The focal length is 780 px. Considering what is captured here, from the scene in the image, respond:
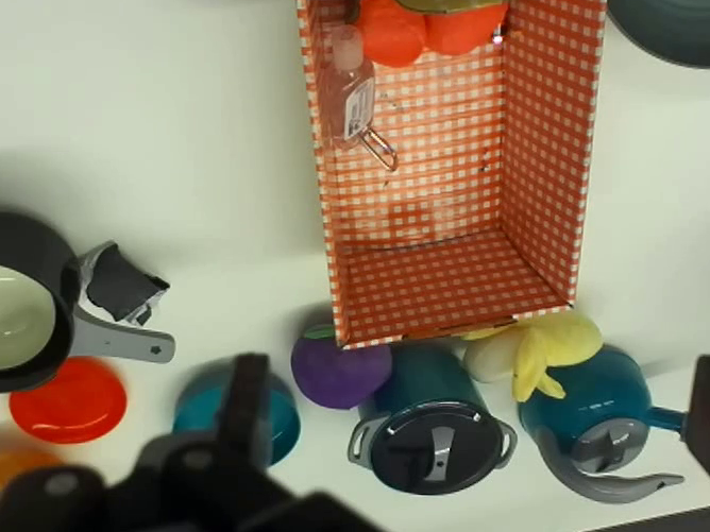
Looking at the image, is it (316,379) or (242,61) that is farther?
(316,379)

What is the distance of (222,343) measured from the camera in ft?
2.18

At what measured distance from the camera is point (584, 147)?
0.51 meters

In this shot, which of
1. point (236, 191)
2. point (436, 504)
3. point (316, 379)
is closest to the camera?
point (236, 191)

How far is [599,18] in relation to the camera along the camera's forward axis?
46.7 cm

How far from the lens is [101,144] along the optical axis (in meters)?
0.55

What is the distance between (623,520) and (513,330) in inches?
15.89

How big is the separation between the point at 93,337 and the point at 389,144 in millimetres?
258

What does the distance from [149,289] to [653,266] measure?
441mm

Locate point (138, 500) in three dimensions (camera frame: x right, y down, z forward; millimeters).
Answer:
(-32, 34, 112)

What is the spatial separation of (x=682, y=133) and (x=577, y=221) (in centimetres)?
16.4

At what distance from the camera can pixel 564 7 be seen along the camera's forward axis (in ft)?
1.60

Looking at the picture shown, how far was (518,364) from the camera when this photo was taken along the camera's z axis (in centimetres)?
65.3

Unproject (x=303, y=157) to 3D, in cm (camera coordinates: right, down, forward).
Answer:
(-3.9, -8.1, 58.6)

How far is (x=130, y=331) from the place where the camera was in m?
0.55

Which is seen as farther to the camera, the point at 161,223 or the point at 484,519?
the point at 484,519

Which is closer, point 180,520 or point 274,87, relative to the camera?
point 180,520

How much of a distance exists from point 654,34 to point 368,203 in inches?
9.34

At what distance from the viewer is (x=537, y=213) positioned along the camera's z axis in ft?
1.92

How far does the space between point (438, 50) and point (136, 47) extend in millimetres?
201

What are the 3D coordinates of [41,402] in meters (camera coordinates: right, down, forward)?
(-0.268, 0.117, 0.655)

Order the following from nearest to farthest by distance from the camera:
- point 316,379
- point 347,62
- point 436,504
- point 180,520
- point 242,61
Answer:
point 180,520 → point 347,62 → point 242,61 → point 316,379 → point 436,504

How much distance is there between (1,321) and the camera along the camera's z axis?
1.914 feet
